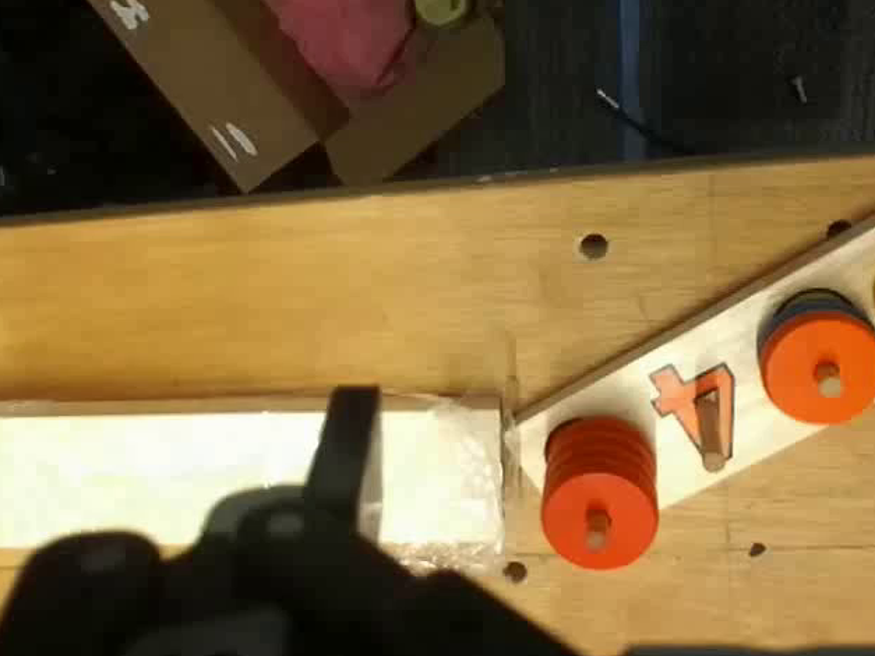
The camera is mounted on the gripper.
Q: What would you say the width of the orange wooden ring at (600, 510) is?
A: 3.4 centimetres.
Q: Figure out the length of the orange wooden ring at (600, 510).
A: 4.9 centimetres.
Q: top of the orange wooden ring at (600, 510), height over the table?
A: 5.9 centimetres.
